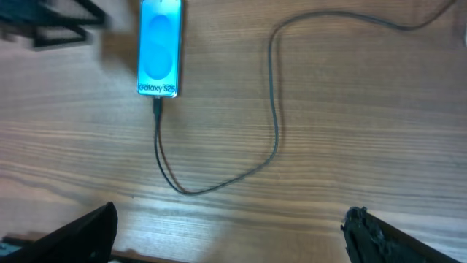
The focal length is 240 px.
Relative to the gripper, where exactly is the phone seen at (159,47): left/right, above/below, ahead/behind in cm?

The displacement from the fingertips to the phone seen at (159,47) in the end-effector frame is 11.0 cm to the left, 3.9 cm up and 30.1 cm forward.

